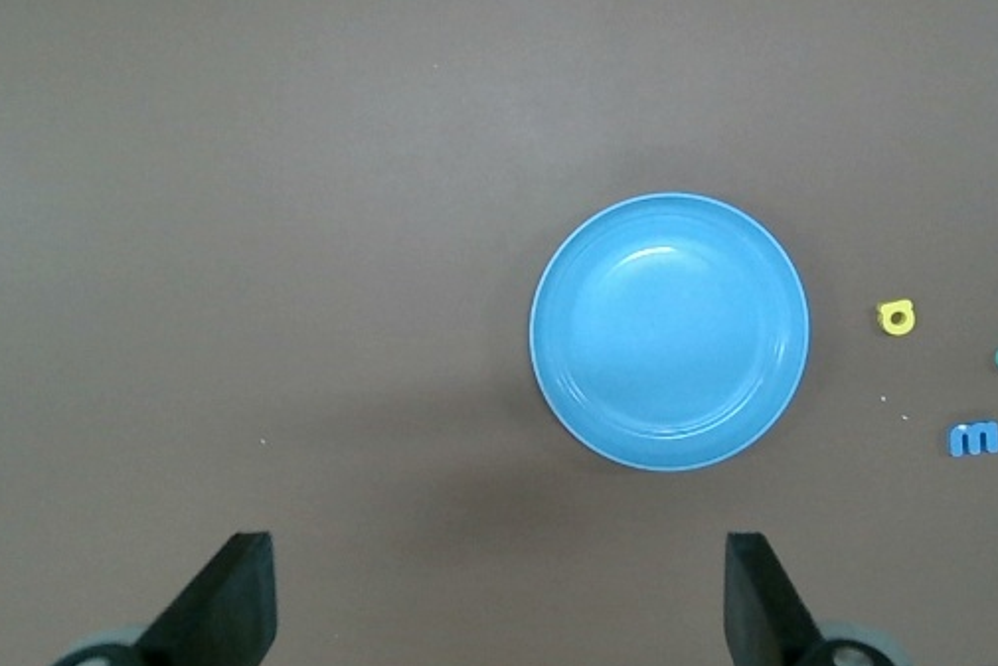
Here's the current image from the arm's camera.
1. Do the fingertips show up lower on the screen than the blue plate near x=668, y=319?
Yes
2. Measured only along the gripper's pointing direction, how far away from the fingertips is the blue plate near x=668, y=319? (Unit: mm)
About 394 mm
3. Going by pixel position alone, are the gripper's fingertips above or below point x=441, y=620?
Above
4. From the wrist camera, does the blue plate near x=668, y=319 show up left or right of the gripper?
Right
